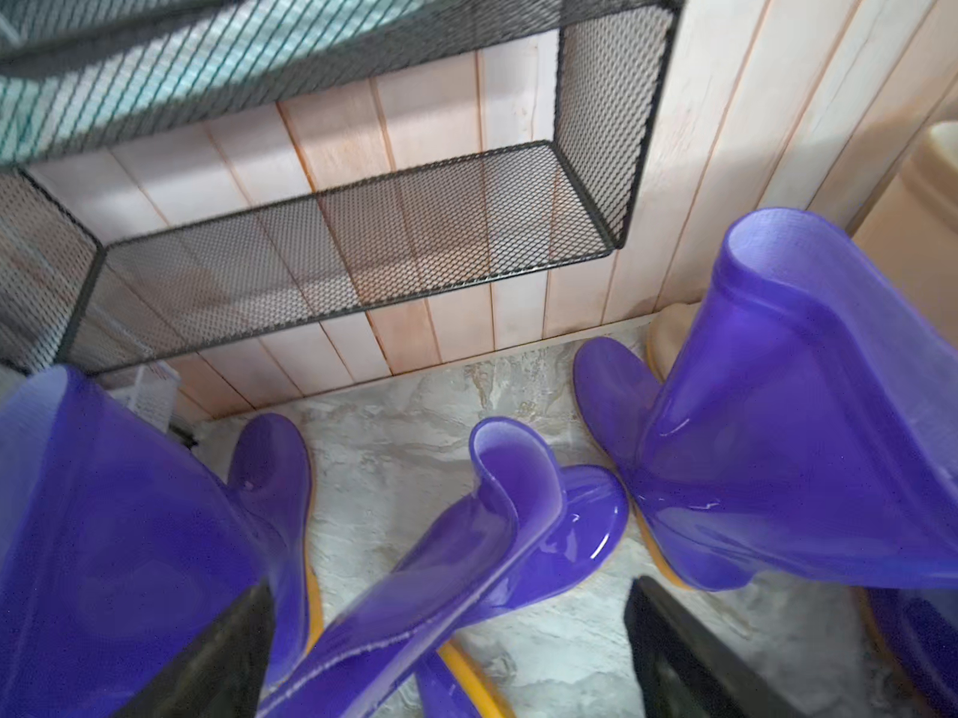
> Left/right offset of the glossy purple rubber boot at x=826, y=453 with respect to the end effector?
Right 0.158 m.
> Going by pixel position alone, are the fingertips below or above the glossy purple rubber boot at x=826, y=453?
Below.
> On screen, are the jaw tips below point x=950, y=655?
No.
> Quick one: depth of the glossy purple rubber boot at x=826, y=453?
0.169 m.
